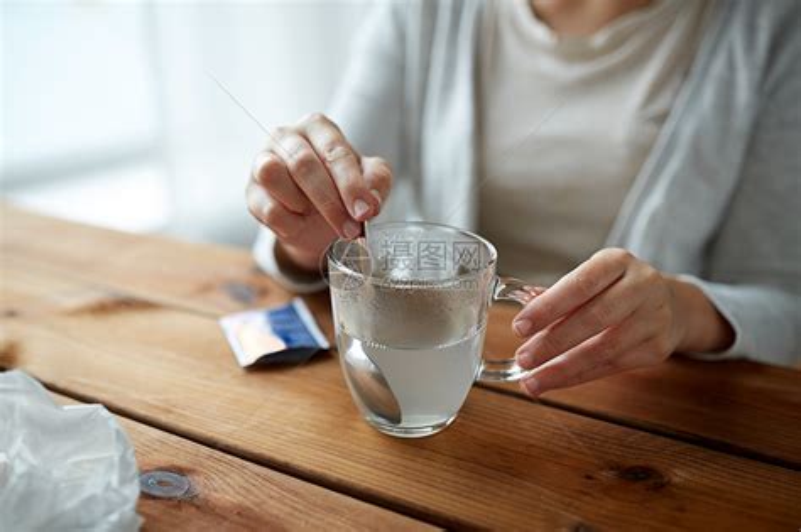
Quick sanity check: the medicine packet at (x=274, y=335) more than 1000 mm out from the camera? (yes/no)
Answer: No
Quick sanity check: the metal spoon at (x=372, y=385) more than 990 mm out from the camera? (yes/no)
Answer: No
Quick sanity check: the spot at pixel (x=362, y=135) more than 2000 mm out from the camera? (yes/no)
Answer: No
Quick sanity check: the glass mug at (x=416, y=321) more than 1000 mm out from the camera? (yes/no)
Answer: No
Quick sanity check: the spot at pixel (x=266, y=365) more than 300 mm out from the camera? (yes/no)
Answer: Yes
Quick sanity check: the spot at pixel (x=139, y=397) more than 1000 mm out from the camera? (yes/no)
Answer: No
